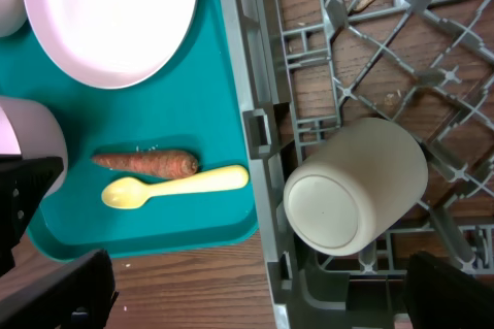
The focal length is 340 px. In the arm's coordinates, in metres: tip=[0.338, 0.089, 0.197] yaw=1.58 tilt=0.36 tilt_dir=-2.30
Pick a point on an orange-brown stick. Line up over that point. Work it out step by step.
Orange-brown stick: at (170, 165)
Going straight down, the gripper lands at: (304, 177)
Error right in the picture ~ -0.133 m
Error up in the picture ~ -0.025 m (measured in the arm's xy plane; from this camera angle, the point appears above the landing spot)
Picture right, in the arm's axes = (cos(yaw), sin(yaw)) = (cos(1.58), sin(1.58)) = (-0.009, 1.000)
Picture up, in the arm's axes = (-sin(yaw), cos(yaw)) = (-1.000, -0.009)
Move = error right * picture right + error up * picture up = -0.133 * (-0.009, 1.000) + (-0.025) * (-1.000, -0.009) = (0.026, -0.133) m
Goal = tip + move = (0.338, 0.089) + (0.026, -0.133) = (0.364, -0.044) m
Length of the move = sqrt(0.026**2 + (-0.133)**2) = 0.136 m
Already lined up (within 0.02 m)? 0.136 >= 0.02, so no
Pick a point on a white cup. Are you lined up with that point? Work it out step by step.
White cup: at (356, 186)
Going straight down, the gripper lands at: (304, 177)
Error right in the picture ~ 0.027 m
Error up in the picture ~ 0.000 m
Picture right, in the arm's axes = (cos(yaw), sin(yaw)) = (cos(1.58), sin(1.58)) = (-0.009, 1.000)
Picture up, in the arm's axes = (-sin(yaw), cos(yaw)) = (-1.000, -0.009)
Move = error right * picture right + error up * picture up = 0.027 * (-0.009, 1.000) + 0.000 * (-1.000, -0.009) = (0.000, 0.027) m
Goal = tip + move = (0.338, 0.089) + (0.000, 0.027) = (0.338, 0.116) m
Length of the move = sqrt(0.000**2 + 0.027**2) = 0.027 m
Lined up (within 0.02 m)? 0.027 >= 0.02, so no
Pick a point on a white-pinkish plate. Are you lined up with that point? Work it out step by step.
White-pinkish plate: at (110, 7)
Going straight down, the gripper lands at: (304, 177)
Error right in the picture ~ -0.204 m
Error up in the picture ~ 0.120 m
Picture right, in the arm's axes = (cos(yaw), sin(yaw)) = (cos(1.58), sin(1.58)) = (-0.009, 1.000)
Picture up, in the arm's axes = (-sin(yaw), cos(yaw)) = (-1.000, -0.009)
Move = error right * picture right + error up * picture up = -0.204 * (-0.009, 1.000) + 0.120 * (-1.000, -0.009) = (-0.118, -0.205) m
Goal = tip + move = (0.338, 0.089) + (-0.118, -0.205) = (0.220, -0.116) m
Length of the move = sqrt((-0.118)**2 + (-0.205)**2) = 0.237 m
Lined up (within 0.02 m)? 0.237 >= 0.02, so no
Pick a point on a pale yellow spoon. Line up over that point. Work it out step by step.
Pale yellow spoon: at (127, 193)
Going straight down, the gripper lands at: (304, 177)
Error right in the picture ~ -0.192 m
Error up in the picture ~ -0.061 m
Picture right, in the arm's axes = (cos(yaw), sin(yaw)) = (cos(1.58), sin(1.58)) = (-0.009, 1.000)
Picture up, in the arm's axes = (-sin(yaw), cos(yaw)) = (-1.000, -0.009)
Move = error right * picture right + error up * picture up = -0.192 * (-0.009, 1.000) + (-0.061) * (-1.000, -0.009) = (0.063, -0.191) m
Goal = tip + move = (0.338, 0.089) + (0.063, -0.191) = (0.401, -0.102) m
Length of the move = sqrt(0.063**2 + (-0.191)**2) = 0.201 m
Already lined up (within 0.02 m)? 0.201 >= 0.02, so no
